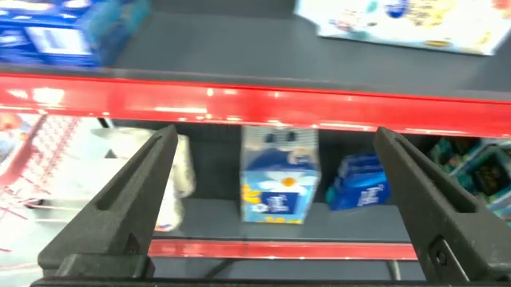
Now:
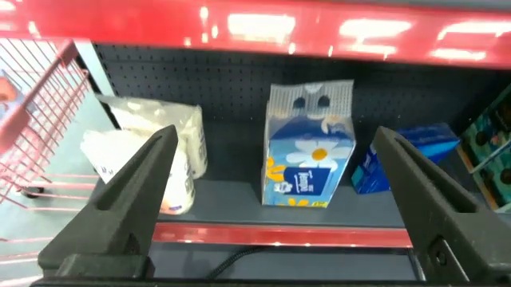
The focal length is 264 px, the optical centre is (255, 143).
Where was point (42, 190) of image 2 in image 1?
[42, 202]
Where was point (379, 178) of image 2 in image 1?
[348, 197]
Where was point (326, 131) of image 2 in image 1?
[293, 163]
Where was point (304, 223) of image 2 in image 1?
[281, 238]
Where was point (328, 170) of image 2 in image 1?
[297, 194]
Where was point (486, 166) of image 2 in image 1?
hidden
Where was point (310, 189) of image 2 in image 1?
[284, 209]
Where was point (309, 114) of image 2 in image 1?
[279, 147]
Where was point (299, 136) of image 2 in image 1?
[270, 167]
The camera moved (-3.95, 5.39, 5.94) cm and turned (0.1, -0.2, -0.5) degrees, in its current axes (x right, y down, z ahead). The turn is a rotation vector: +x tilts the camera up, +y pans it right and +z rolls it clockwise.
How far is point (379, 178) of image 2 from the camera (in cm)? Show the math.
Same point in image 1: (348, 197)
Lens distortion: small
Without the rotation = (348, 197) rotated by (-0.1, 0.2, 0.5) degrees = (349, 198)
Shift in x = 349 - 379 = -30 px
Pixels from centre = 349 - 255 = 94 px
Depth = (focal length · move right - pixels from centre · move ahead) / shift = (264 · (-3.95) - 94 · 5.94) / (-30) = (-1042.8 - 558.36) / (-30) = -1601.16 / (-30) = 53.4 cm
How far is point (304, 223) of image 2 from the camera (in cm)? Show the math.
Same point in image 1: (281, 238)
Lens distortion: small
Without the rotation = (281, 238) rotated by (-0.1, 0.2, 0.5) degrees = (281, 239)
Shift in x = 281 - 304 = -23 px
Pixels from centre = 281 - 255 = 26 px
Depth = (focal length · move right - pixels from centre · move ahead) / shift = (264 · (-3.95) - 26 · 5.94) / (-23) = (-1042.8 - 154.44) / (-23) = -1197.24 / (-23) = 52.1 cm
